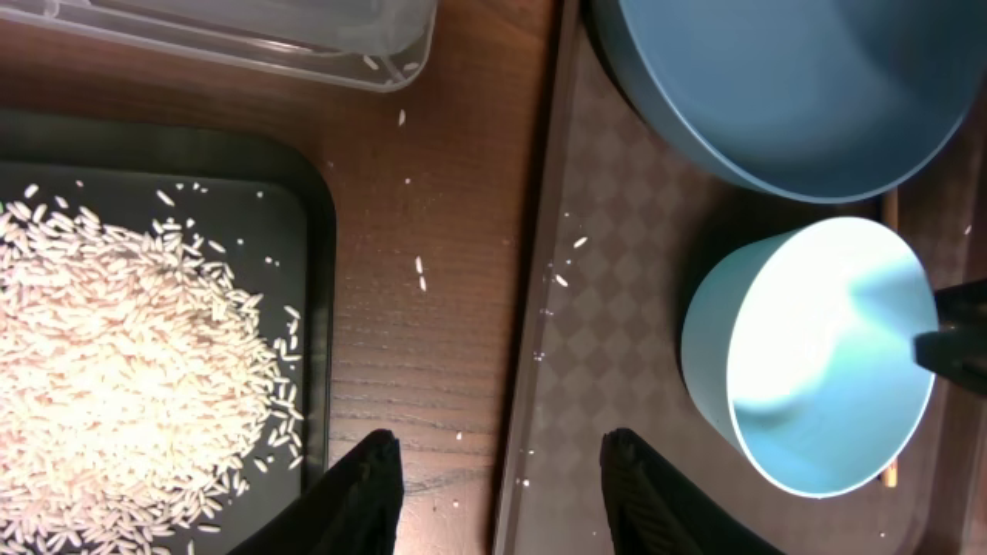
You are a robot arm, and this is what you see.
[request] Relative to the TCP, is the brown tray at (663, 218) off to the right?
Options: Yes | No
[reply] Yes
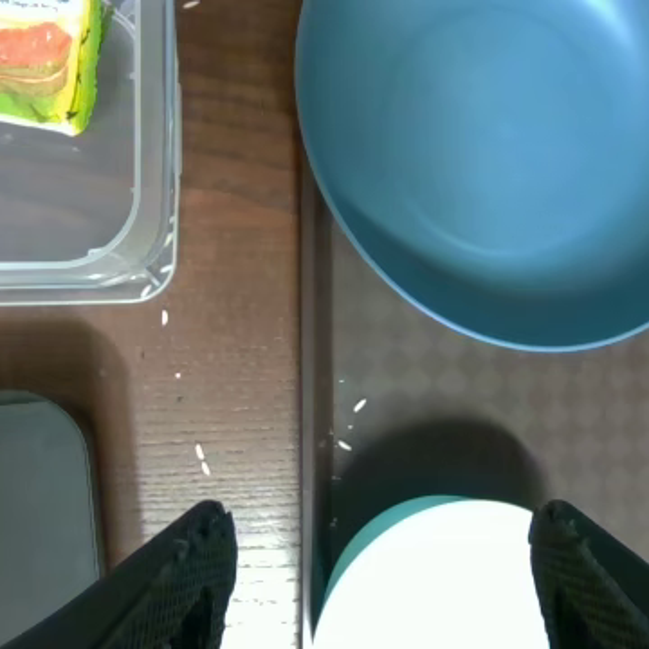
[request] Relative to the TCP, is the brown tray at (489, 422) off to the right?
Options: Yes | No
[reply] Yes
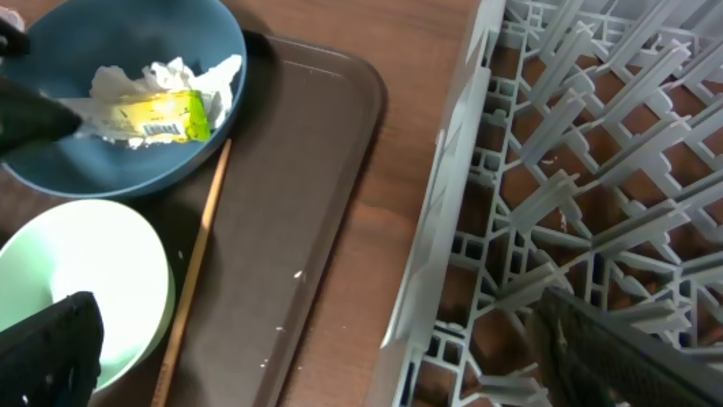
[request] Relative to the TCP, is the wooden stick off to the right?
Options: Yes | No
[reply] No
